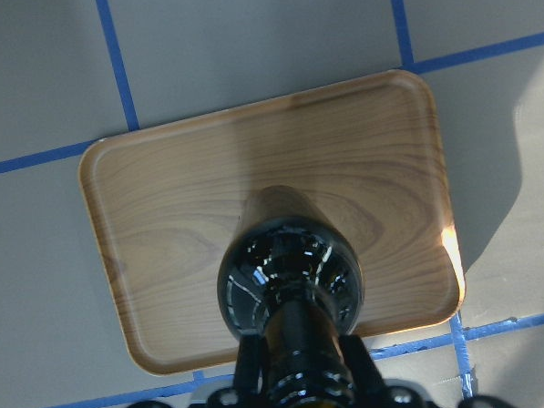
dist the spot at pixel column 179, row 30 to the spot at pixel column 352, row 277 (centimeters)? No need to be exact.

About 27 cm

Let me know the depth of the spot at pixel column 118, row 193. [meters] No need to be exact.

About 0.38 m

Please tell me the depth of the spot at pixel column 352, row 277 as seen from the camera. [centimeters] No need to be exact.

About 20 cm

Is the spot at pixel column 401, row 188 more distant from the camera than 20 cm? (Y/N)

Y

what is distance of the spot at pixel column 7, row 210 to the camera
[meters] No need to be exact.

About 0.39 m

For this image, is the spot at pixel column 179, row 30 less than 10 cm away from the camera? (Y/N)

N

